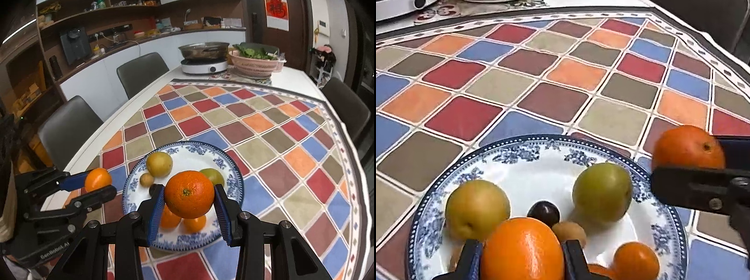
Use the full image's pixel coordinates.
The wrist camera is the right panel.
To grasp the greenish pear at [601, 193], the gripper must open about 4.7 centimeters.
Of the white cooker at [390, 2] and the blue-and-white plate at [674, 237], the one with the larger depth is the white cooker.
